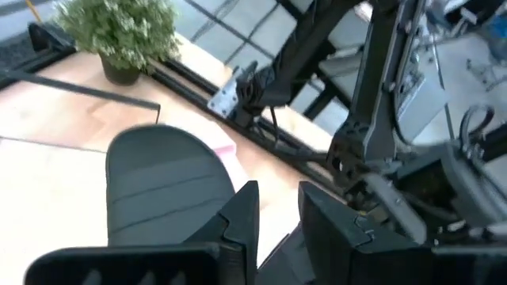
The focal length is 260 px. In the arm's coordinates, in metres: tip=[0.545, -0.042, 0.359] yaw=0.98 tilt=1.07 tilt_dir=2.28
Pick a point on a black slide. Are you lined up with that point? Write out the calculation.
Black slide: at (158, 186)
Spot straight below the gripper: below the picture
Offset right in the picture ≈ -0.043 m
Offset up in the picture ≈ 0.040 m
Picture right, in the arm's axes = (cos(yaw), sin(yaw)) = (cos(0.98), sin(0.98)) = (0.557, 0.830)
Picture up, in the arm's axes = (-sin(yaw), cos(yaw)) = (-0.830, 0.557)
Move = offset right · picture right + offset up · picture up = -0.043 · (0.557, 0.830) + 0.040 · (-0.830, 0.557) = (-0.057, -0.013) m
Target = tip + move = (0.545, -0.042) + (-0.057, -0.013) = (0.488, -0.055) m
Length of the move = √((-0.057)² + (-0.013)²) = 0.058 m
Lined up (within 0.02 m)? 0.058 ≥ 0.02, so no
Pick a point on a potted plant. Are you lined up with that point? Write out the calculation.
Potted plant: at (118, 32)
Spot straight below the gripper: below the picture
Offset right in the picture ≈ -0.154 m
Offset up in the picture ≈ 0.321 m
Picture right, in the arm's axes = (cos(yaw), sin(yaw)) = (cos(0.98), sin(0.98)) = (0.557, 0.830)
Picture up, in the arm's axes = (-sin(yaw), cos(yaw)) = (-0.830, 0.557)
Move = offset right · picture right + offset up · picture up = -0.154 · (0.557, 0.830) + 0.321 · (-0.830, 0.557) = (-0.352, 0.051) m
Target = tip + move = (0.545, -0.042) + (-0.352, 0.051) = (0.193, 0.009) m
Length of the move = √((-0.352)² + 0.051²) = 0.356 m
Lined up (within 0.02 m)? 0.356 ≥ 0.02, so no
